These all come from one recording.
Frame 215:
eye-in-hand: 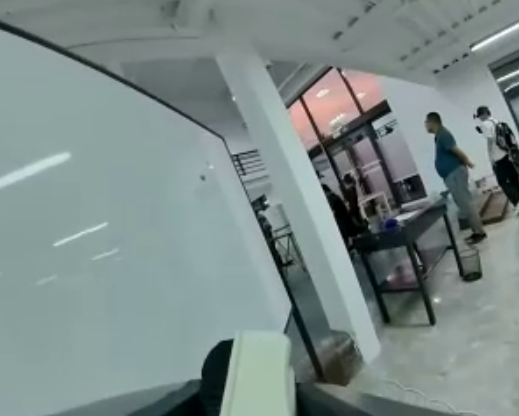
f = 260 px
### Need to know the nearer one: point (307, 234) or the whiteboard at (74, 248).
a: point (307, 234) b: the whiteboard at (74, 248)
b: the whiteboard at (74, 248)

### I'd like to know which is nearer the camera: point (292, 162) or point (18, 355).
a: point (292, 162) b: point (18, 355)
b: point (18, 355)

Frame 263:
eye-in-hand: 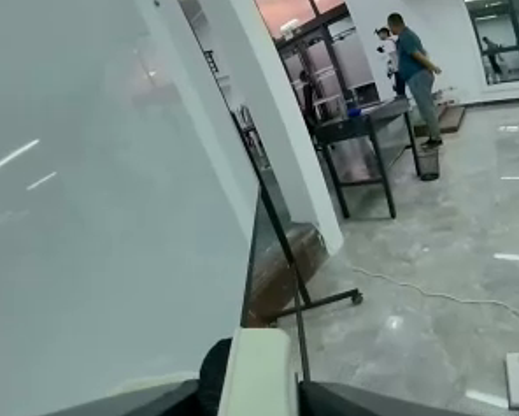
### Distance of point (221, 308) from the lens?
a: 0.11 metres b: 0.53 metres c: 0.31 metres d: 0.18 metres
c: 0.31 metres

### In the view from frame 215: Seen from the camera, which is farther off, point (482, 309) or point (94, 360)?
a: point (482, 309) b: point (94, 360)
a: point (482, 309)

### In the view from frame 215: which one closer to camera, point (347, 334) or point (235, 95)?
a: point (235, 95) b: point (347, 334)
b: point (347, 334)

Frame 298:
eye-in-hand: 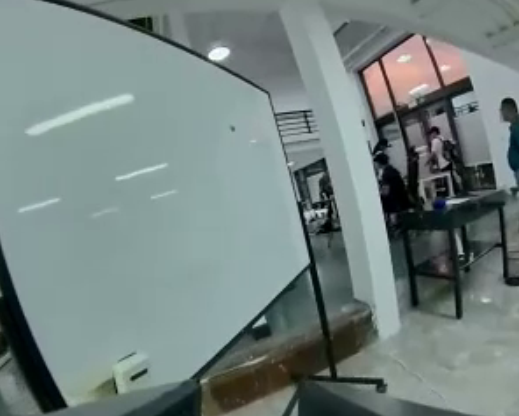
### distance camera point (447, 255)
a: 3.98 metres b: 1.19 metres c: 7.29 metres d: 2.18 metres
d: 2.18 metres

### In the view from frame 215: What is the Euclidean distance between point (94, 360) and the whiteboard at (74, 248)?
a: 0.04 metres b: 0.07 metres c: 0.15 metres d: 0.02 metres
c: 0.15 metres

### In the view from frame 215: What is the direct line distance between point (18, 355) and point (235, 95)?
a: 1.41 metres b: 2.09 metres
b: 2.09 metres

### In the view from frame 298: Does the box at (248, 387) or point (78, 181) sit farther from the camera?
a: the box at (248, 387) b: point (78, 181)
a: the box at (248, 387)

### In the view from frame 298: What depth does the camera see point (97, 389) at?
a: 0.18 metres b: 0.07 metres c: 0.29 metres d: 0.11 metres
c: 0.29 metres

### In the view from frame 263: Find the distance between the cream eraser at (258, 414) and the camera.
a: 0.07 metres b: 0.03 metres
a: 0.07 metres

